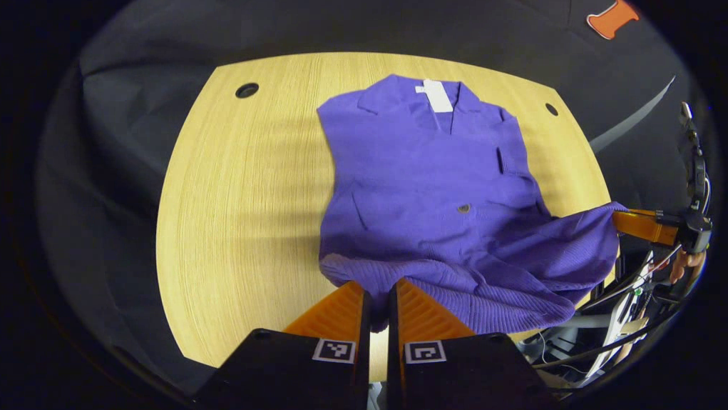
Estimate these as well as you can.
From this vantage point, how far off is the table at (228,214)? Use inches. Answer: 12.9
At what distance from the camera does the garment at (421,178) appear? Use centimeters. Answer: 35.9
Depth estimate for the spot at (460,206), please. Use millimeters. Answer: 351
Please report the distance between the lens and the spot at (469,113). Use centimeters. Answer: 42.3
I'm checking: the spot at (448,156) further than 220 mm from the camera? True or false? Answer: true
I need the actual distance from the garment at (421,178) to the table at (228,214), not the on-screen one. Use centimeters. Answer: 32.4
